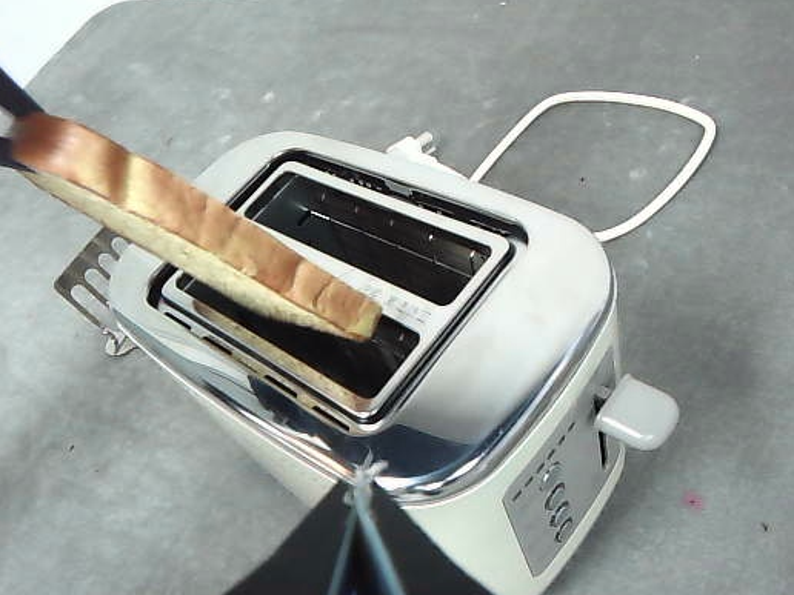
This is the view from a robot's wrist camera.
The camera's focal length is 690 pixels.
<question>Suppose a calibration error shifted a marker from the toaster @ (x=480, y=377) to the slice @ (x=196, y=229). In which direction is the shift, left or right?</question>
<answer>left</answer>
<question>If the slice @ (x=196, y=229) is the target, which direction of camera turn would worsen the aim, left or right?</question>
<answer>right</answer>
<question>Should someone push the toaster @ (x=480, y=377) leftward, as the camera sees it, to bring it within the gripper's reach?</question>
<answer>yes</answer>
